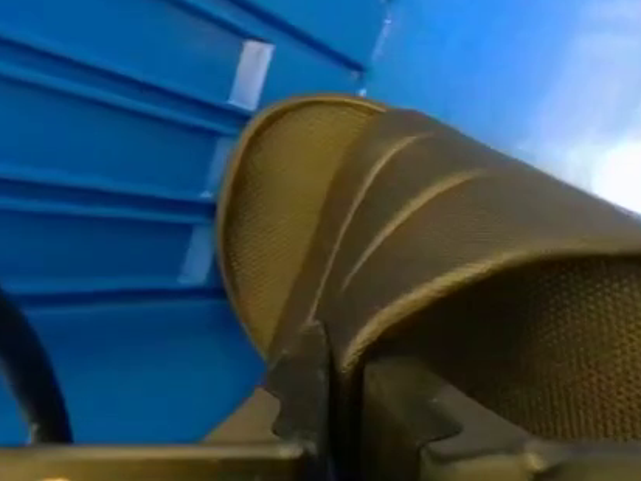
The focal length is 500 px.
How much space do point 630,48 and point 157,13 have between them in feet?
0.442

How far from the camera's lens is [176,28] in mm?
129

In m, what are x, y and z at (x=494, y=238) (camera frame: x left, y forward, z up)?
(-0.033, 0.098, 0.000)

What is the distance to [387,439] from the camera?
7.1 centimetres

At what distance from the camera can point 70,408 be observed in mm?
129

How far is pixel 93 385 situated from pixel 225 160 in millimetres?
77

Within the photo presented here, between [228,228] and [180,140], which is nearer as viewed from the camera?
[180,140]

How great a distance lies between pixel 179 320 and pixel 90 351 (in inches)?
1.26

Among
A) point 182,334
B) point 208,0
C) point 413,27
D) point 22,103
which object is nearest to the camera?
point 22,103

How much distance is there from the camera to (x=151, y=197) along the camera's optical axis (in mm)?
142

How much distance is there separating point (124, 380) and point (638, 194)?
161mm

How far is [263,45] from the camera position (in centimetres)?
15.2

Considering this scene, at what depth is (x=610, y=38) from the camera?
0.514 ft

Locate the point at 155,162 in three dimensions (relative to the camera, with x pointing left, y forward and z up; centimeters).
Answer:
(4.6, 13.8, 2.2)

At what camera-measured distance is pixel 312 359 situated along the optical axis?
84 millimetres

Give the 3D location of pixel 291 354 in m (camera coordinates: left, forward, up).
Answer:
(0.005, 0.087, -0.020)

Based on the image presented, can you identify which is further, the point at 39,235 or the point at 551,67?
the point at 551,67

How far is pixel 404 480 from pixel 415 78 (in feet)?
0.525

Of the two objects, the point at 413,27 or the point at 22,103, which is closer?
the point at 22,103

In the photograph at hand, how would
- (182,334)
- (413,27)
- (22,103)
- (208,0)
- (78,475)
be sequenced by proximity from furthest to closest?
(413,27) > (182,334) > (208,0) > (22,103) > (78,475)

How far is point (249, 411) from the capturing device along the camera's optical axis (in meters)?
0.065

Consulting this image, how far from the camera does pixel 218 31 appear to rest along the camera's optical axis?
13.9cm

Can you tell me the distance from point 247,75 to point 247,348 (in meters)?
0.095
